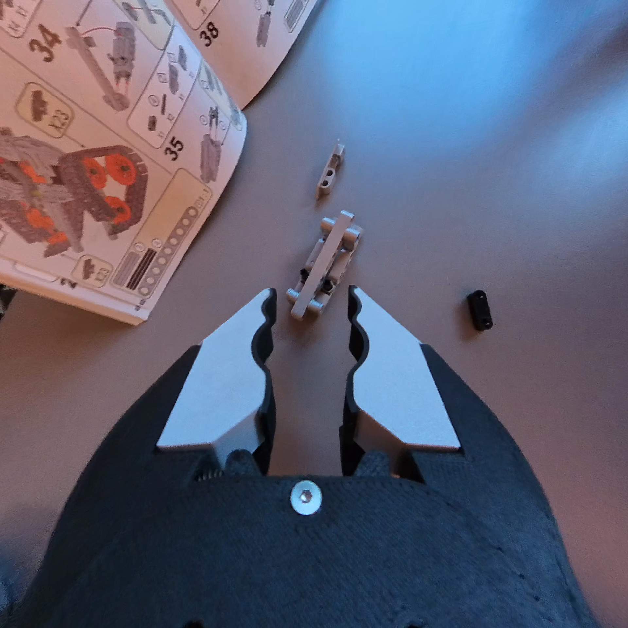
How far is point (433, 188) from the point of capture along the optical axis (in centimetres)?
17.6

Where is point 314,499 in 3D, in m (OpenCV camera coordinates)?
(0.000, 0.036, 0.052)

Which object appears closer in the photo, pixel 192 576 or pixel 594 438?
pixel 192 576

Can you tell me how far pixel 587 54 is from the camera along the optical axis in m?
0.173

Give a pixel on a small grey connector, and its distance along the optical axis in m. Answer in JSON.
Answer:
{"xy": [329, 170], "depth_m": 0.182}

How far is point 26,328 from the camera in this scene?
207mm

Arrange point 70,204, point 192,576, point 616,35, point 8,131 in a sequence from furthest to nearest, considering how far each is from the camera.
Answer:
point 616,35
point 70,204
point 8,131
point 192,576

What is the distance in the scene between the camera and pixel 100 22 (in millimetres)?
125

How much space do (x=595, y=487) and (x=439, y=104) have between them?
0.248m

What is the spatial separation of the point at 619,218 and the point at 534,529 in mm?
199

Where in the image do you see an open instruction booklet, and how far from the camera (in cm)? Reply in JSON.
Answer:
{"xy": [102, 153], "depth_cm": 14.5}

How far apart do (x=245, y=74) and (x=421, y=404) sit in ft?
0.820

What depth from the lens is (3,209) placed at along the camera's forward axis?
0.135 meters

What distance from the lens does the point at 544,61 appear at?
177 millimetres

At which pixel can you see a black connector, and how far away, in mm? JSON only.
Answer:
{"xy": [479, 310], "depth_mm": 152}

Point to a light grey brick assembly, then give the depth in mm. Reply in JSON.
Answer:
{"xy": [322, 268], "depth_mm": 158}

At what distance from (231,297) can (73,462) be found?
15.7 centimetres

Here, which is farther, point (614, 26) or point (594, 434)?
point (614, 26)

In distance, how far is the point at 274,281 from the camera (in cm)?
18.2

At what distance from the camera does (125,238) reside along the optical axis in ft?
0.555

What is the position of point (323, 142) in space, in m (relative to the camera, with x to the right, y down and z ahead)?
(0.007, -0.126, 0.194)
